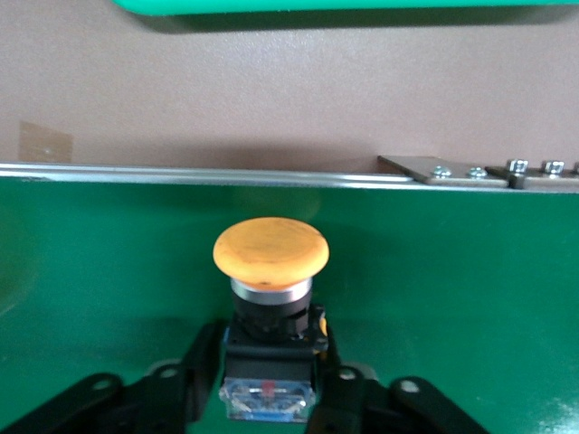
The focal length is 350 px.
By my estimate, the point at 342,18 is 17.6 cm from the camera.
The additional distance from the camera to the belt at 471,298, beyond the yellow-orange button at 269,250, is 2.6 cm.
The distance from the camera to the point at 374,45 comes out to 18.0 cm.
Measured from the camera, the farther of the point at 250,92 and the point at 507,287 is the point at 250,92.
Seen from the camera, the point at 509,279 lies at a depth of 14.4 cm.
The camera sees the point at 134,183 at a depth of 13.0 cm.
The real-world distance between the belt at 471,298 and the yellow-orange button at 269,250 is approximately 9.0 cm.
